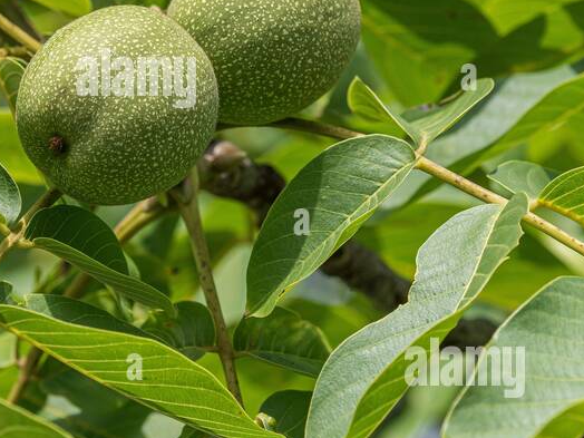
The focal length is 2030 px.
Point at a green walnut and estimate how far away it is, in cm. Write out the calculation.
Location: (117, 106)
Endpoints: (36, 165), (200, 46)
Size in the image = sqrt((200 - 36)^2 + (165 - 46)^2) = 203 px
Real size ≈ 4.4 cm
Distance from the camera = focal length * real size / size in the image = 2030 * 4.4 / 203 = 44.0 cm
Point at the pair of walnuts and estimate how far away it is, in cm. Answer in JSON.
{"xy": [187, 69], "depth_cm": 44.8}
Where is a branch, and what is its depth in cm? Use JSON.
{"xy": [562, 240], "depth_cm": 44.3}
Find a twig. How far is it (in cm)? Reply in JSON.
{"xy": [223, 339], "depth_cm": 46.4}
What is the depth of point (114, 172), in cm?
44.2
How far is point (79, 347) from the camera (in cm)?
41.9
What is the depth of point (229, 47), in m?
0.469
